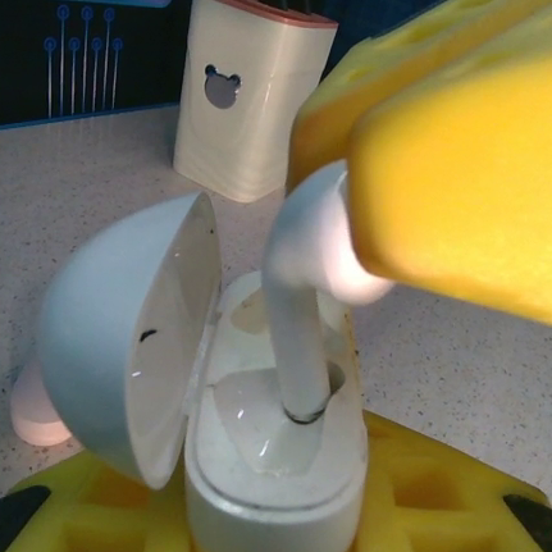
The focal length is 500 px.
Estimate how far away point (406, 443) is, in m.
0.071
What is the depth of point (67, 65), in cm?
66.5
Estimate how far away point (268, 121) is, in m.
0.527
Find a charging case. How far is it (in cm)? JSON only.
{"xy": [158, 361], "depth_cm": 5.8}
